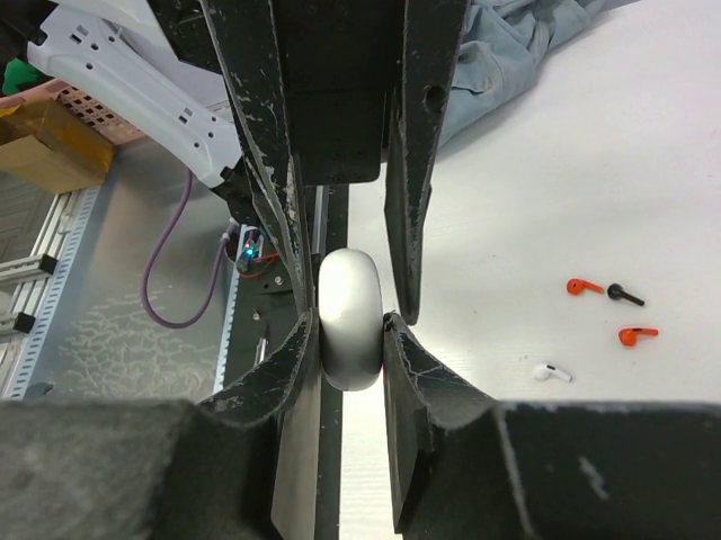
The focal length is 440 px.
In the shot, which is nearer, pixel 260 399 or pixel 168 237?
pixel 260 399

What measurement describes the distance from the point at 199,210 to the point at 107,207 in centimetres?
22.3

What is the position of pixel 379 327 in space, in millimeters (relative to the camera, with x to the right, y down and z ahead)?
(6, 17, 135)

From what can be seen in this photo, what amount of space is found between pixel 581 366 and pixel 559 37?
43.3 centimetres

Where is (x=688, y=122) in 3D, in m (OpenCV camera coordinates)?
(0.358, -0.163, 0.474)

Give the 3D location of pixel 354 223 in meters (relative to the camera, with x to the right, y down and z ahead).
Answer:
(-0.008, -0.063, 0.575)

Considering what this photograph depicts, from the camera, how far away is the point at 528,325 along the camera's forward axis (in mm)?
437

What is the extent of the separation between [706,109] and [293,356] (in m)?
0.573

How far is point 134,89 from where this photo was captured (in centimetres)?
40.6

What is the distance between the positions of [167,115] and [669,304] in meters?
0.506

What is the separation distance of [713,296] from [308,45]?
426mm

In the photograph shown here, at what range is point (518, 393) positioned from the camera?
412mm

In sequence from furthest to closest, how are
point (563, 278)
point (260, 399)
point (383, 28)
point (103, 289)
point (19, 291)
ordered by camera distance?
point (19, 291), point (103, 289), point (563, 278), point (383, 28), point (260, 399)

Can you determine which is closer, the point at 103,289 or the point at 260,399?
the point at 260,399

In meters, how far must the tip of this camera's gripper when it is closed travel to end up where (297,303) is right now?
0.023

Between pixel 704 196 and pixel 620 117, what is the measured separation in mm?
133

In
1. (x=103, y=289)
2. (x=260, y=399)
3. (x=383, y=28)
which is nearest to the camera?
(x=260, y=399)

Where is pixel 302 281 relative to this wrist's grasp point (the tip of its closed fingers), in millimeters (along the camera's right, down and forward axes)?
(-18, -13, 4)

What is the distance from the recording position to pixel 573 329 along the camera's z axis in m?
0.421

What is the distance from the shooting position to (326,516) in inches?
16.71

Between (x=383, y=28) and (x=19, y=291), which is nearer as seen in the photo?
(x=383, y=28)

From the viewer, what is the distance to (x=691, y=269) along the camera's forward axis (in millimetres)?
408

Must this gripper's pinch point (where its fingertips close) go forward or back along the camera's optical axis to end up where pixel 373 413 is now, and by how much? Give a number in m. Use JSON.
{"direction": "forward", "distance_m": 0.304}

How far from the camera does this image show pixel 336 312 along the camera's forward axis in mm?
130

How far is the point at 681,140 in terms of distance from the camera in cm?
46.8

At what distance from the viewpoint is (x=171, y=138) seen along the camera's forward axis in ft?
1.422

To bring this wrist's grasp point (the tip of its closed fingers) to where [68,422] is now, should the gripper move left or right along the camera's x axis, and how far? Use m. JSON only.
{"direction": "left", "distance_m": 0.020}
